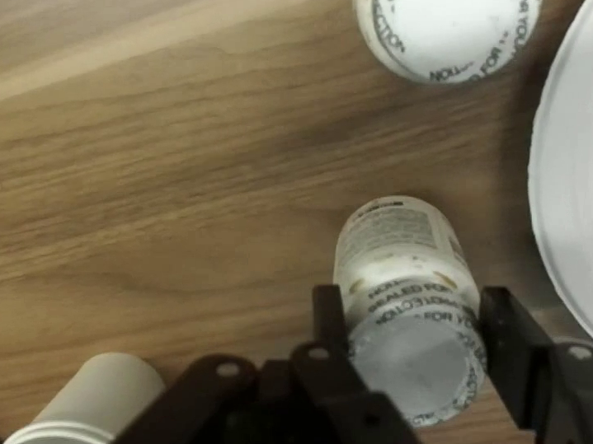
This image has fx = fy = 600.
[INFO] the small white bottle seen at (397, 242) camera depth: 0.186 metres
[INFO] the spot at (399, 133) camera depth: 0.242 metres
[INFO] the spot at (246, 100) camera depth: 0.241 metres
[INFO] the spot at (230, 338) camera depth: 0.282 metres
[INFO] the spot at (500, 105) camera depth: 0.235 metres
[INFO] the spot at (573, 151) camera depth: 0.221 metres
